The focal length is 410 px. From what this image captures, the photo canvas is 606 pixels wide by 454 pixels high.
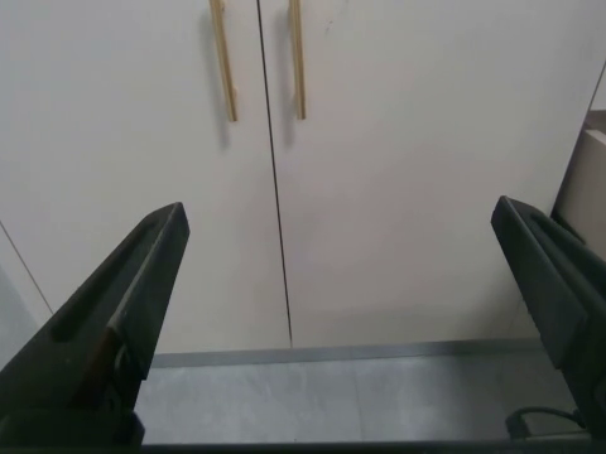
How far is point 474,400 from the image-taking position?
73.9 centimetres

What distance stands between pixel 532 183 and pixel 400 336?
0.351 m

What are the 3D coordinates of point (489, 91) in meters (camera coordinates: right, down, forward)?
(0.228, -0.166, 0.492)

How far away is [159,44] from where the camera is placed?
0.446m

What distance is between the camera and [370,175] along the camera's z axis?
1.815 feet

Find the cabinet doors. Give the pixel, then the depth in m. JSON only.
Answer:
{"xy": [415, 150], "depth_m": 0.534}

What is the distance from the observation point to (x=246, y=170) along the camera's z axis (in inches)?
21.26

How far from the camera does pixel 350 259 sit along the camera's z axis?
2.083 feet

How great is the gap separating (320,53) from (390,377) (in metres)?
0.601

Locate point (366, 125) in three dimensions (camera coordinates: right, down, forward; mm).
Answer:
(80, -127, 511)

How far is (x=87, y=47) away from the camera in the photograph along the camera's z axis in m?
0.444

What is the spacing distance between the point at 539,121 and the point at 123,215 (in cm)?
57.3

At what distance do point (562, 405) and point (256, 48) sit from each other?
31.62 inches

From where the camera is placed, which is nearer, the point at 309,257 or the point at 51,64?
the point at 51,64

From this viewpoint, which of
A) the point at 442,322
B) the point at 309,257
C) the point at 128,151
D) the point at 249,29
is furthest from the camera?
the point at 442,322

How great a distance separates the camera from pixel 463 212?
0.594m

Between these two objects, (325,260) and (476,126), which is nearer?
(476,126)

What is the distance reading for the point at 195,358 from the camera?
0.799 meters
